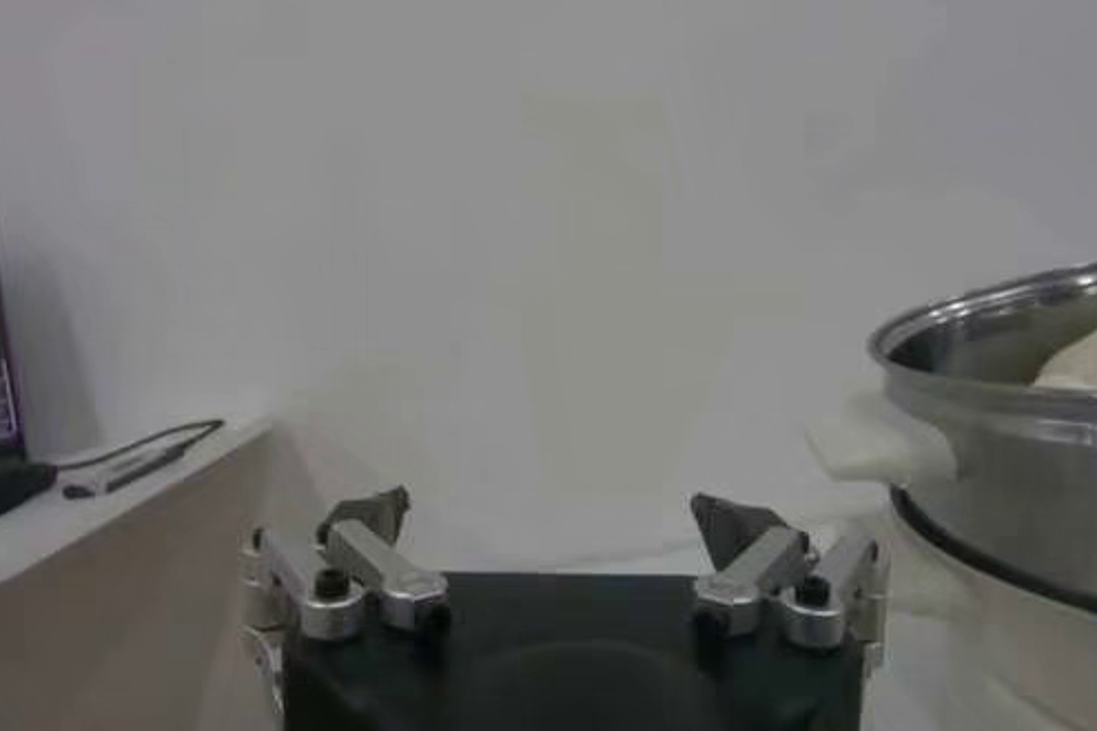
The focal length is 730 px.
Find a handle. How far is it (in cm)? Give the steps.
Pixel: (872, 446)
Edge pixels: (805, 430), (948, 445)
Apparent size = √((948 − 805)² + (445 − 430)²) = 144 px
Real size ≈ 5.8 cm
Distance from the camera = focal length × real size / apparent size = 730 × 5.8 / 144 = 29.4 cm
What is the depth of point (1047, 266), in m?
0.611
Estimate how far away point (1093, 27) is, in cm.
58.6
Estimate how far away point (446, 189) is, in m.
0.679
